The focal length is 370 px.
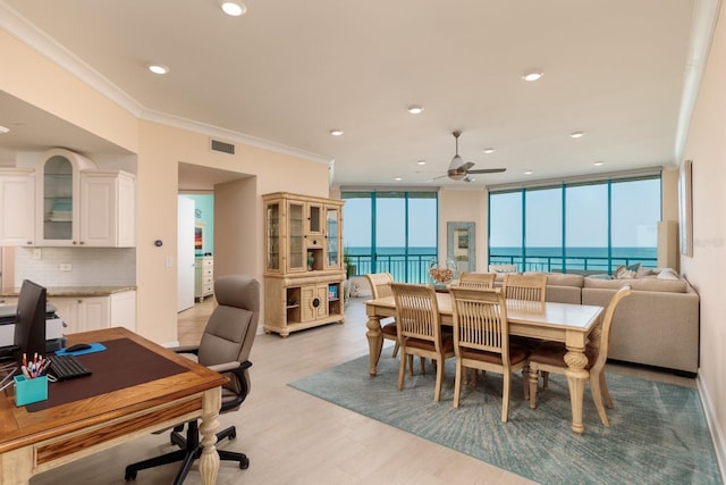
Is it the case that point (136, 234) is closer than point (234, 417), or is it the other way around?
point (234, 417)

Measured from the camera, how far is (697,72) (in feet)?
10.0

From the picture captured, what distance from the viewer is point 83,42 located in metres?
2.71

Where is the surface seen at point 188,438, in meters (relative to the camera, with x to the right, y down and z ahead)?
(-0.99, 1.12, 2.13)

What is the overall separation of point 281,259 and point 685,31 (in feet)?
14.8

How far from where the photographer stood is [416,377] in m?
3.62

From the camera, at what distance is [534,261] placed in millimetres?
9070

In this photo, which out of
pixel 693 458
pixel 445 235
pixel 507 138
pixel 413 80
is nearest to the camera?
pixel 693 458

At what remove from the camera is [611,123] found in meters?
4.50

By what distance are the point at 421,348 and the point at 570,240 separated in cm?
659

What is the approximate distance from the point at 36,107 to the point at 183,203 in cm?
497

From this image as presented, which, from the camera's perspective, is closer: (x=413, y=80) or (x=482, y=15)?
(x=482, y=15)

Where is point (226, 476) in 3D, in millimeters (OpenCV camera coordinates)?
(-767, 1312, 2104)

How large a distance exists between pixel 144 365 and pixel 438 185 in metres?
8.09

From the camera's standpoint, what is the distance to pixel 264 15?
239cm

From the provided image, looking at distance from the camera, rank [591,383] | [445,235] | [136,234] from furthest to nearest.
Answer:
[445,235]
[136,234]
[591,383]

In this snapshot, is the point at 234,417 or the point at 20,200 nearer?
the point at 234,417

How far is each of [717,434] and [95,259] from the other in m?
5.46

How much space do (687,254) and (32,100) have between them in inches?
244

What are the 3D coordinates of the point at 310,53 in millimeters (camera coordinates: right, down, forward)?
(-405, -1446, 2877)

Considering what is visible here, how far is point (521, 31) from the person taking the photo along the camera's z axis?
2572 mm

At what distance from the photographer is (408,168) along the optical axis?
7.18 metres

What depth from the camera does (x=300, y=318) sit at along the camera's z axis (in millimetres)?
5336
